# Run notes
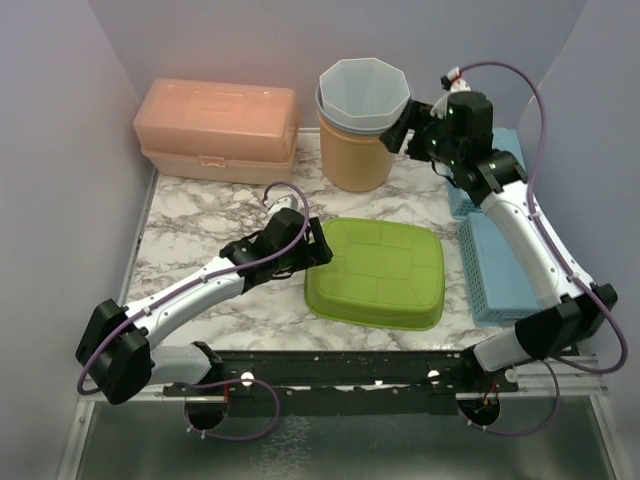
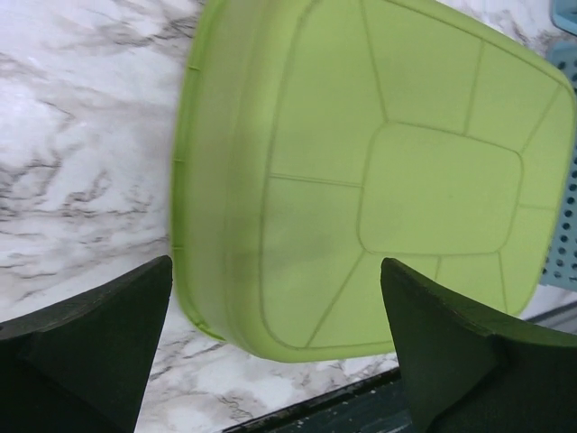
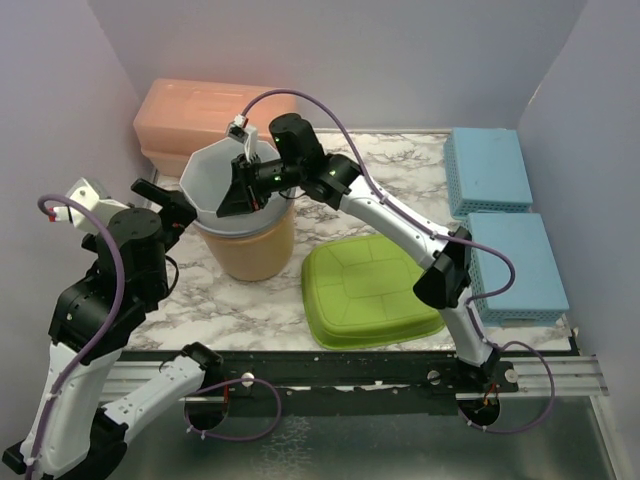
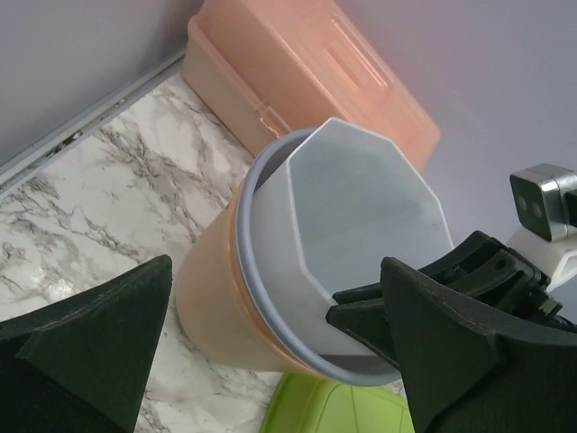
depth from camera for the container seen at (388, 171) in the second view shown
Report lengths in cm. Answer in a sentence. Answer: The camera sees the container seen at (388, 171) in the second view shown at a depth of 22 cm.
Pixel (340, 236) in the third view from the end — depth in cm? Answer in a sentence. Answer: Pixel (340, 236) in the third view from the end appears at a camera distance of 21 cm.
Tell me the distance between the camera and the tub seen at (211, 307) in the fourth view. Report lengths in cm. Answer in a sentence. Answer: The distance from the camera to the tub seen at (211, 307) in the fourth view is 35 cm.
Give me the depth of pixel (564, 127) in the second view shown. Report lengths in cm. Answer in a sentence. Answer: Pixel (564, 127) in the second view shown has a depth from the camera of 30 cm.
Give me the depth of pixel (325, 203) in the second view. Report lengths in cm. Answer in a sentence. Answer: The photo places pixel (325, 203) in the second view at a depth of 20 cm.
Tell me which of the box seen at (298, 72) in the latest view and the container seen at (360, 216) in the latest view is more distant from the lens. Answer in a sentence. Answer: Depth comparison of the box seen at (298, 72) in the latest view and the container seen at (360, 216) in the latest view: the farther is the box.
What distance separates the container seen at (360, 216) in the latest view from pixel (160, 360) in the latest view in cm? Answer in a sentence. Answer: Measured in 3D, the distance from the container seen at (360, 216) in the latest view to pixel (160, 360) in the latest view is 32 cm.
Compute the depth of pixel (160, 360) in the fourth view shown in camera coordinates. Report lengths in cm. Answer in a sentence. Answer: The distance from the camera to pixel (160, 360) in the fourth view shown is 46 cm.
